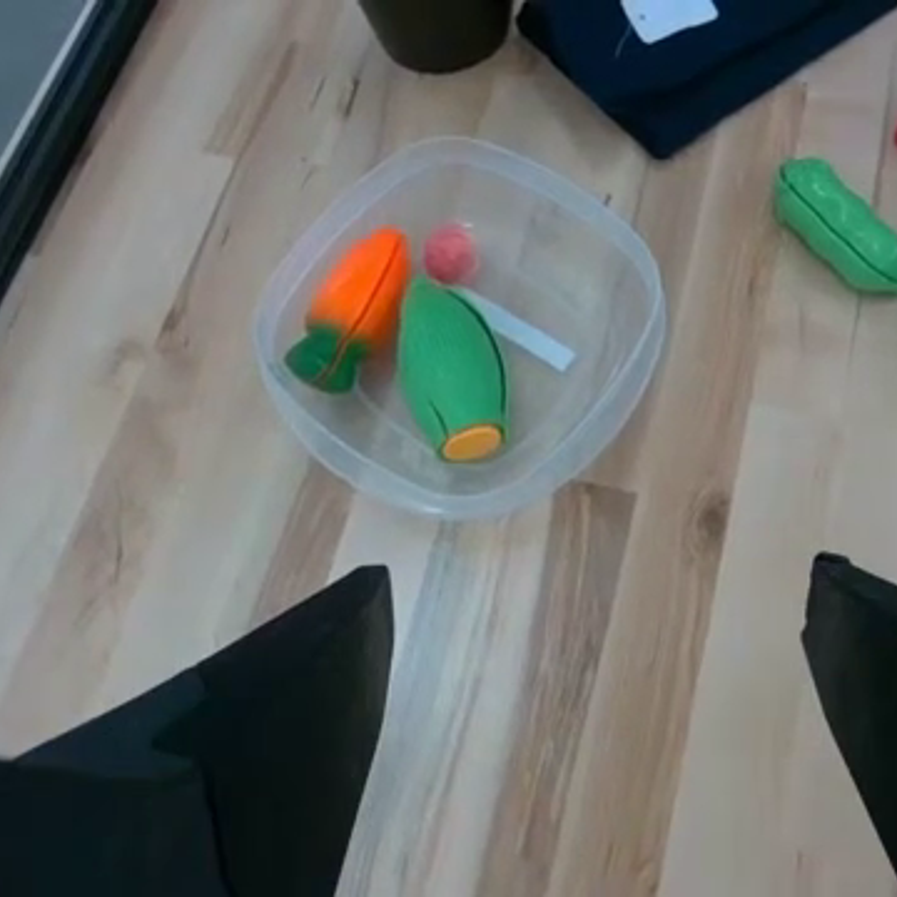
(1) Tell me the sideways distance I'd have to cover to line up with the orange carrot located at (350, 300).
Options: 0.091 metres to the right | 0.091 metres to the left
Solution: 0.091 metres to the left
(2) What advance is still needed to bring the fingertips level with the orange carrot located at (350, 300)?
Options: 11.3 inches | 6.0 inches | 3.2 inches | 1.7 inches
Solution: 11.3 inches
